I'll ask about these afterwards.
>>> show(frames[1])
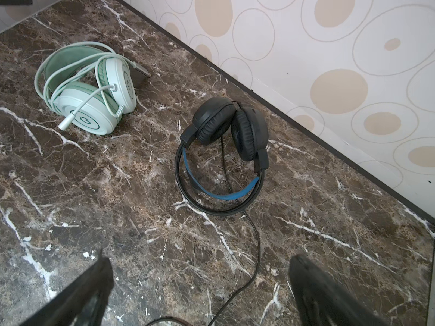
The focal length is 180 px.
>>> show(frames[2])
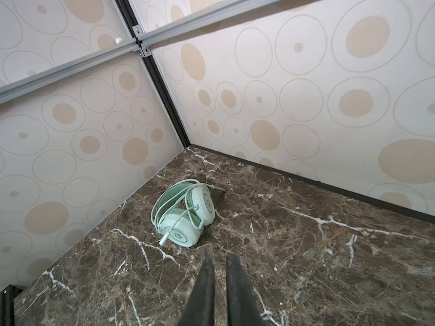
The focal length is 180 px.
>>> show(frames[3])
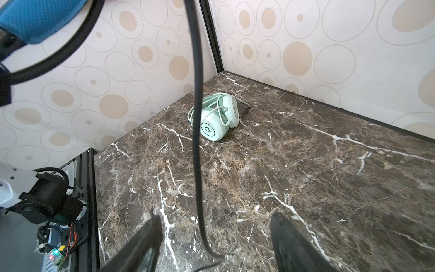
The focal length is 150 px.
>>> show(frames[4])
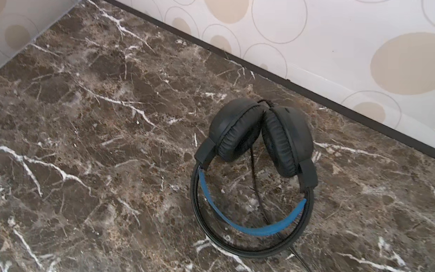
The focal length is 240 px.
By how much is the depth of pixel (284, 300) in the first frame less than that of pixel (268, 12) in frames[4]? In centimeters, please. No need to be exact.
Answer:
10
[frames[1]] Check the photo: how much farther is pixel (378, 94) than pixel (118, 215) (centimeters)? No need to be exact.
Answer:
6
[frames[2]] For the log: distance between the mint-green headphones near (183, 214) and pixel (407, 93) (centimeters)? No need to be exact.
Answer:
48
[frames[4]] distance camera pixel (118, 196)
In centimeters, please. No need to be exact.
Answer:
39
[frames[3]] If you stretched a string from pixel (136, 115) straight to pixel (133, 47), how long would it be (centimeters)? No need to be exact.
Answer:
27
